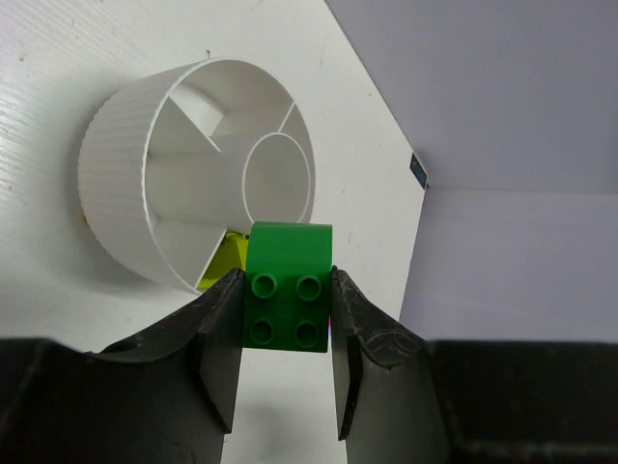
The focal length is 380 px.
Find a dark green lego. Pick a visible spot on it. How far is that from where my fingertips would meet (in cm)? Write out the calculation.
Where the fingertips would meet: at (288, 278), depth ≈ 14.9 cm
Dark green lego: at (288, 255), depth ≈ 13.8 cm
Ahead = object depth - fingertip depth = 13.8 - 14.9 = -1.1 cm
Right of the fingertips ≈ 0.0 cm
Down from the fingertips ≈ -0.9 cm
Straight-line distance = √(ahead² + right² + down²) = √((-1.1)² + 0.0² + (-0.9)²) = 1.4 cm
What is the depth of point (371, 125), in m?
0.572
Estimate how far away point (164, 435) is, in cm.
6.5
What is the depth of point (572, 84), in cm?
47.4
